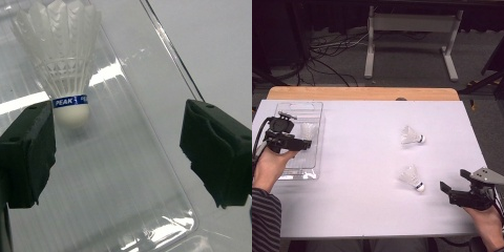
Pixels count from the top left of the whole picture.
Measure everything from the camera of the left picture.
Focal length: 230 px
Operator: Which one is closer to the lens, point (81, 52) or point (235, 84), in this image?
(1) point (235, 84) (2) point (81, 52)
Robot: 2
Operator: what depth is the white feather shuttlecock seen at (61, 58) at
(1) 31.2 cm (2) 14.6 cm (3) 66.6 cm
Robot: 2
Operator: Relative to the camera, is point (54, 21) nearer than point (209, 22)?
(1) No (2) Yes
Robot: 2
Operator: How far does the camera sit from point (227, 197)?
(1) 14.9 cm (2) 8.4 cm
Robot: 2
Operator: I want to know how far point (225, 154) is from the camera.
(1) 11.6 cm (2) 23.0 cm (3) 16.3 cm (4) 8.2 cm
Robot: 4
Operator: what depth is point (183, 87) at
(1) 20.9 cm (2) 39.9 cm
Robot: 1
Operator: Estimate, in the real 3D scene, the distance from point (54, 21) to point (81, 52).
(1) 1.1 cm (2) 2.5 cm
Robot: 2
